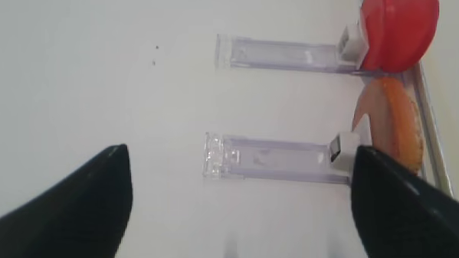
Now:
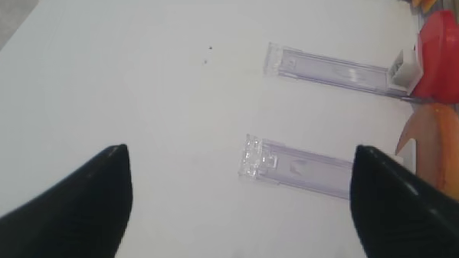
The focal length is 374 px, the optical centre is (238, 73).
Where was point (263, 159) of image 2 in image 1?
[226, 155]
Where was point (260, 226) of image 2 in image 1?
[231, 224]
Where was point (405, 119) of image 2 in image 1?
[357, 93]
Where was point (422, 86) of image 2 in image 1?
[370, 58]
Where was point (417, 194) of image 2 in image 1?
on the gripper
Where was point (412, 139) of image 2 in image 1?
[366, 114]
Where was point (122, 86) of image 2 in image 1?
[67, 103]
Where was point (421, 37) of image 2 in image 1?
[363, 11]
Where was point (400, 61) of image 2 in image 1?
[346, 37]
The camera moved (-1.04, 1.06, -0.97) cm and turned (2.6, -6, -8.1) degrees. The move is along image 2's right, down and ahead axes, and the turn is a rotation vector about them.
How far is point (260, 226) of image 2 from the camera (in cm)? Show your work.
Same point in image 1: (231, 224)
Lens distortion: small
Corrected for the turn = (231, 224) rotated by (-2.6, 6, 8.1) degrees = (247, 244)
Parallax in y = 244 - 226 = 18 px
Pixels from centre = 244 - 73 = 171 px
Depth = (focal length × move down - pixels from centre × move ahead) / parallax = (374 × 1.06 - 171 × (-0.97)) / 18 = (396.44 - (-165.87)) / 18 = 562.31 / 18 = 31.2 cm
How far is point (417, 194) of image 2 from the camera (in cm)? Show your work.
Same point in image 1: it moves with the camera, so can't triangulate
Depth by eye ≈ 8.7 cm
